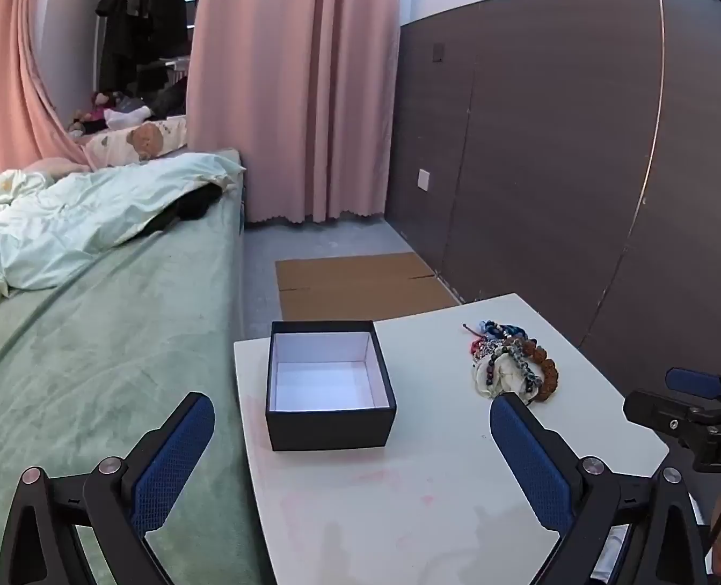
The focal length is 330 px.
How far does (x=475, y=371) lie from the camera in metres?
0.368

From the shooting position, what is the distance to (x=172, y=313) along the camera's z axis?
0.410 metres

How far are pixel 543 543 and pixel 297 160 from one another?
5.434ft

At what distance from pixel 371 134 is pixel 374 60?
1.326 ft

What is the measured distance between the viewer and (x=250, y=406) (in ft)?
0.986

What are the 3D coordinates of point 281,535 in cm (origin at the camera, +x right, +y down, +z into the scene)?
(-5.9, 18.6, 19.7)

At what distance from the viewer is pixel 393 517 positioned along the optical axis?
8.66 inches

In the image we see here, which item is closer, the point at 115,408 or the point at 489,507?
the point at 489,507

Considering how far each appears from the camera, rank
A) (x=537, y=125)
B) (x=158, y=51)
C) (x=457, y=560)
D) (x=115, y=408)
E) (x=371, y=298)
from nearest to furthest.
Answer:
(x=457, y=560), (x=115, y=408), (x=537, y=125), (x=371, y=298), (x=158, y=51)

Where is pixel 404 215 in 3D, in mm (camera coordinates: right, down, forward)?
(232, -403, 1699)

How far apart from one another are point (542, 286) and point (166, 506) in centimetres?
98.4

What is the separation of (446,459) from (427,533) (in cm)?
7.6

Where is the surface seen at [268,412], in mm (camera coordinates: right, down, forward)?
(-69, 90, 231)

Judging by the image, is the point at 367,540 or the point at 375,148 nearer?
the point at 367,540

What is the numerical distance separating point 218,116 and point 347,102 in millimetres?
639

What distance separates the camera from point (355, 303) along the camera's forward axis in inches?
48.34

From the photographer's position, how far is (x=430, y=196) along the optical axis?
1.416 meters

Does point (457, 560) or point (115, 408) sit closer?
point (457, 560)

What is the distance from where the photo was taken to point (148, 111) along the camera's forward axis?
1311mm

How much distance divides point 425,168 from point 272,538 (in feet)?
4.892

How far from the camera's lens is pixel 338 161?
1.600 metres

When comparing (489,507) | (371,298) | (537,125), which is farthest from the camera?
(371,298)

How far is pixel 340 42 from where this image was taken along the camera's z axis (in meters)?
1.248
